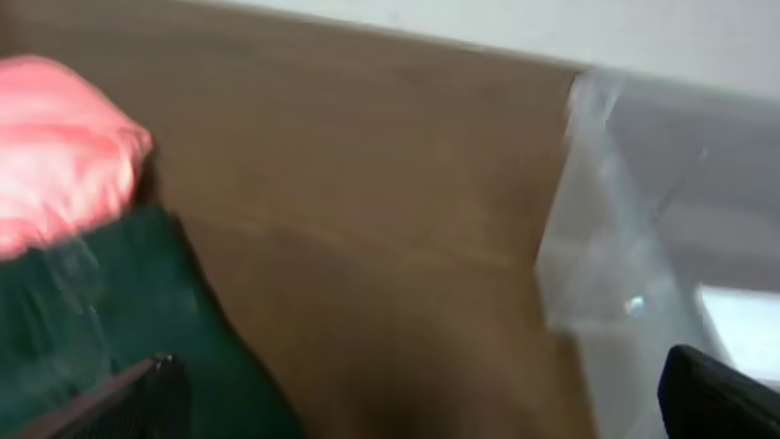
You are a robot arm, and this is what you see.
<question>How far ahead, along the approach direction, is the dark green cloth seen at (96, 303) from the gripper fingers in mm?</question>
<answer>Looks like 117 mm.</answer>
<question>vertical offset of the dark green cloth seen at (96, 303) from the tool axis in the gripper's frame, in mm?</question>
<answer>Shift 75 mm down.</answer>
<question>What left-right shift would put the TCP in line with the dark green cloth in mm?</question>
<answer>It comes to 152 mm to the left.</answer>
